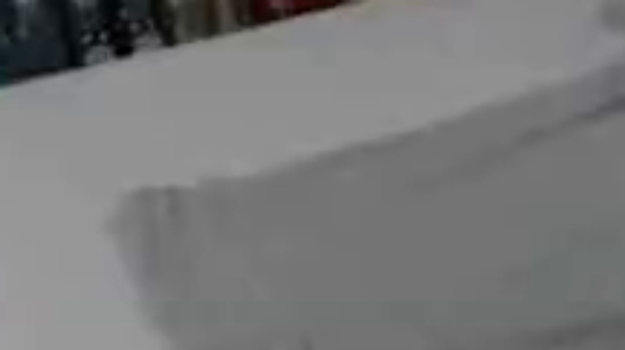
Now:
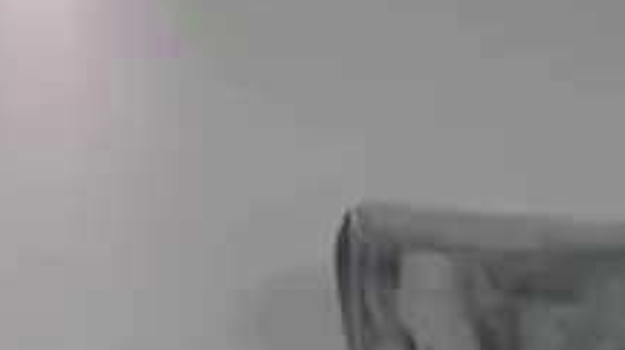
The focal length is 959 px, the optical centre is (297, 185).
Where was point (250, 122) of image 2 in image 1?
[114, 331]
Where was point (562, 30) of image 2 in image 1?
[322, 151]
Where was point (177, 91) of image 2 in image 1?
[40, 319]
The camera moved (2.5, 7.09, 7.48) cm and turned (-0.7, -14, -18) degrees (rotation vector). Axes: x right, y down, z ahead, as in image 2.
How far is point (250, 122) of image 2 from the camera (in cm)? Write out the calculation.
In image 1: (114, 331)
Lens distortion: small
Without the rotation = (114, 331) rotated by (0.7, 14, 18) degrees = (313, 290)
Parallax in y = 290 - 122 = 168 px
Pixels from centre = 290 - 185 = 105 px
Depth = (focal length * move down - pixels from centre * move ahead) / parallax = (959 * 7.09 - 105 * 7.48) / 168 = (6799.31 - 785.4) / 168 = 6013.91 / 168 = 35.8 cm
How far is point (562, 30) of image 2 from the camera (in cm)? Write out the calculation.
In image 1: (322, 151)
Lens distortion: small
Without the rotation = (322, 151) rotated by (0.7, 14, 18) degrees = (571, 185)
Parallax in y = 185 - 30 = 155 px
Pixels from centre = 185 - 185 = 0 px
Depth = (focal length * move down - pixels from centre * move ahead) / parallax = (959 * 7.09 - 0 * 7.48) / 155 = (6799.31 - 0) / 155 = 6799.31 / 155 = 43.9 cm
